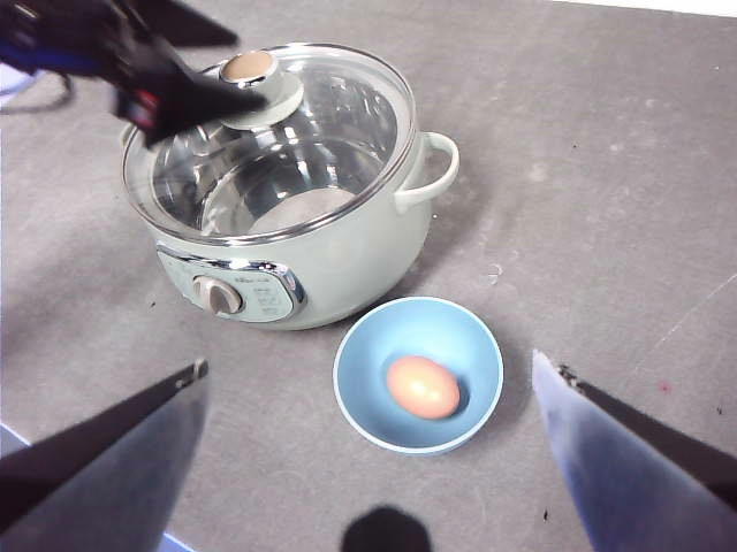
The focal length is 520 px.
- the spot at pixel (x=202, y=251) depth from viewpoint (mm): 365
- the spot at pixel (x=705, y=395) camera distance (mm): 381
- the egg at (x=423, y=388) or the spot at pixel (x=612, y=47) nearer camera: egg at (x=423, y=388)
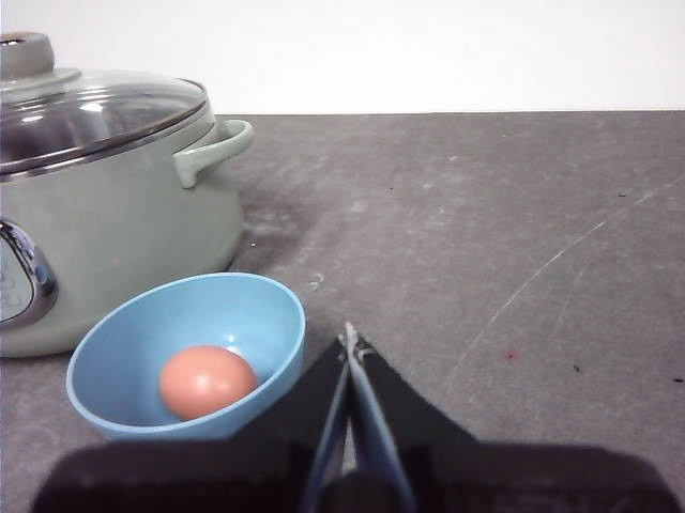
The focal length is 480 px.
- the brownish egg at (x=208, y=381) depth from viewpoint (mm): 256
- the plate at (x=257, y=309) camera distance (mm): 301
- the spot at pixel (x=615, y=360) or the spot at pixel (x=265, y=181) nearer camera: spot at pixel (x=615, y=360)
